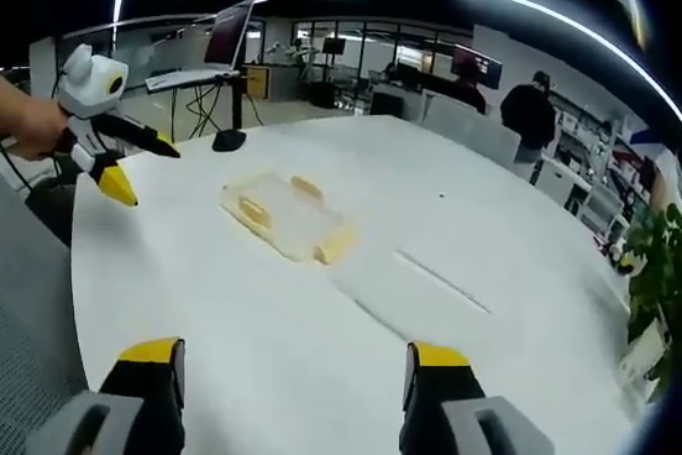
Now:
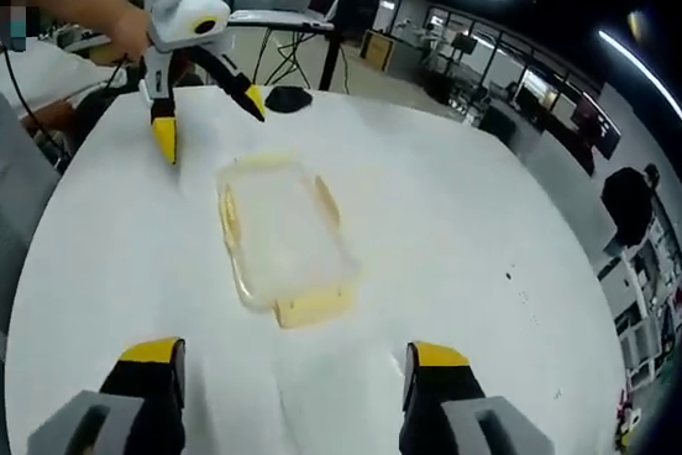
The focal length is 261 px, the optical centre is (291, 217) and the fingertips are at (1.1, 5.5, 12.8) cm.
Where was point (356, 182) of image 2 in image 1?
[315, 175]
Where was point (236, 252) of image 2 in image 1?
[269, 234]
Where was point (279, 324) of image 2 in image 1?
[324, 263]
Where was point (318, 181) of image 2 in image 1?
[294, 180]
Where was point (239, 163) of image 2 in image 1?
[229, 188]
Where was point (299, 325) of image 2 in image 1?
[336, 259]
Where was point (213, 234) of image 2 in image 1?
[241, 234]
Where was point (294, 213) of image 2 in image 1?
[290, 203]
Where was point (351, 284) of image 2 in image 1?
[351, 228]
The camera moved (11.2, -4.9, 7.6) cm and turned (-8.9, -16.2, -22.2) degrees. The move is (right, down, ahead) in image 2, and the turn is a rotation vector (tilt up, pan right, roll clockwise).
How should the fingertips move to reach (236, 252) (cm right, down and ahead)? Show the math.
Match in image 1: (269, 234)
Lens distortion: small
Without the rotation = (269, 234) rotated by (8.9, 16.2, 22.2) degrees = (345, 199)
Parallax in x = 345 - 236 = 109 px
Pixels from centre = 345 - 291 = 54 px
Depth = (focal length * move right - pixels from centre * move ahead) / parallax = (261 * 11.2 - 54 * 7.6) / 109 = (2923.2 - 410.4) / 109 = 2512.8 / 109 = 23.1 cm
Right of the camera = (x - centre x) * depth / focal length = (236 - 291) * 23.1 / 261 = -4.9 cm
Down from the camera = (y - centre y) * depth / focal length = (252 - 217) * 23.1 / 261 = 3.1 cm
Offset = (right, down, depth) - fingertips = (-4.9, 3.1, 23.1) - (1.1, 5.5, 12.8) = (-6.0, -2.4, 10.3) cm
Is that point where the fingertips would close? no
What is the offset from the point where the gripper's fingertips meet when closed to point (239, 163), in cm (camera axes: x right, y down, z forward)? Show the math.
Match in image 1: (229, 188)
Lens distortion: small
Without the rotation = (229, 188) rotated by (8.9, 16.2, 22.2) degrees = (325, 140)
Parallax in x = 325 - 239 = 86 px
Pixels from centre = 325 - 291 = 34 px
Depth = (focal length * move right - pixels from centre * move ahead) / parallax = (261 * 11.2 - 34 * 7.6) / 86 = (2923.2 - 258.4) / 86 = 2664.8 / 86 = 31.0 cm
Right of the camera ≈ -6.3 cm
Down from the camera ≈ -6.6 cm
Offset = (right, down, depth) - fingertips = (-6.3, -6.6, 31.0) - (1.1, 5.5, 12.8) = (-7.4, -12.1, 18.2) cm
Is that point where the fingertips would close? no
